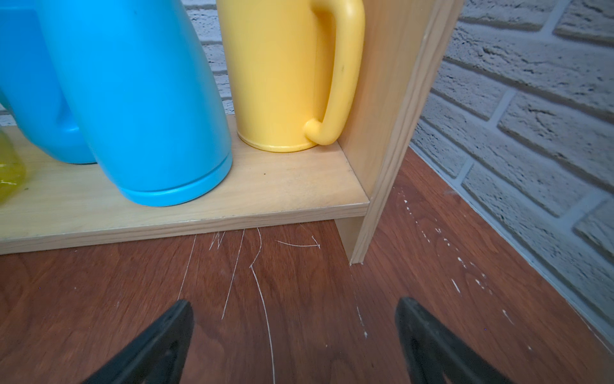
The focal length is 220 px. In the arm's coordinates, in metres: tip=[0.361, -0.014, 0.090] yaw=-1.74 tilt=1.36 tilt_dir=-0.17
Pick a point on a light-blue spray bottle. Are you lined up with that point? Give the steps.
Light-blue spray bottle: pixel (143, 99)
Going straight down, the gripper lands at: (299, 371)
Gap right in the picture ≈ -0.078 m
Gap up in the picture ≈ 0.071 m
Picture right, in the arm's axes = (cos(yaw), sin(yaw)) = (cos(-1.74), sin(-1.74)) = (-0.168, -0.986)
Picture up, in the arm's axes = (-sin(yaw), cos(yaw)) = (0.986, -0.168)
Move = gap right · picture right + gap up · picture up = -0.078 · (-0.168, -0.986) + 0.071 · (0.986, -0.168) = (0.083, 0.065) m
Target = tip + move = (0.361, -0.014) + (0.083, 0.065) = (0.444, 0.051) m
Distance to move = √(0.083² + 0.065²) = 0.105 m
Lined up (within 0.02 m)? 0.105 ≥ 0.02, so no
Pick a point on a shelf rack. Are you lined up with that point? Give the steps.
Shelf rack: pixel (298, 186)
Going straight down, the gripper lands at: (299, 371)
Gap right in the picture ≈ 0.001 m
Gap up in the picture ≈ 0.086 m
Picture right, in the arm's axes = (cos(yaw), sin(yaw)) = (cos(-1.74), sin(-1.74)) = (-0.168, -0.986)
Picture up, in the arm's axes = (-sin(yaw), cos(yaw)) = (0.986, -0.168)
Move = gap right · picture right + gap up · picture up = 0.001 · (-0.168, -0.986) + 0.086 · (0.986, -0.168) = (0.085, -0.015) m
Target = tip + move = (0.361, -0.014) + (0.085, -0.015) = (0.446, -0.029) m
Distance to move = √(0.085² + (-0.015)²) = 0.086 m
Lined up (within 0.02 m)? 0.086 ≥ 0.02, so no
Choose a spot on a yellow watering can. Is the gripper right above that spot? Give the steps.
Yellow watering can: pixel (276, 72)
Going straight down, the gripper lands at: (299, 371)
Gap right in the picture ≈ -0.014 m
Gap up in the picture ≈ 0.129 m
Picture right, in the arm's axes = (cos(yaw), sin(yaw)) = (cos(-1.74), sin(-1.74)) = (-0.168, -0.986)
Picture up, in the arm's axes = (-sin(yaw), cos(yaw)) = (0.986, -0.168)
Move = gap right · picture right + gap up · picture up = -0.014 · (-0.168, -0.986) + 0.129 · (0.986, -0.168) = (0.130, -0.008) m
Target = tip + move = (0.361, -0.014) + (0.130, -0.008) = (0.491, -0.022) m
Distance to move = √(0.130² + (-0.008)²) = 0.130 m
Lined up (within 0.02 m)? 0.130 ≥ 0.02, so no
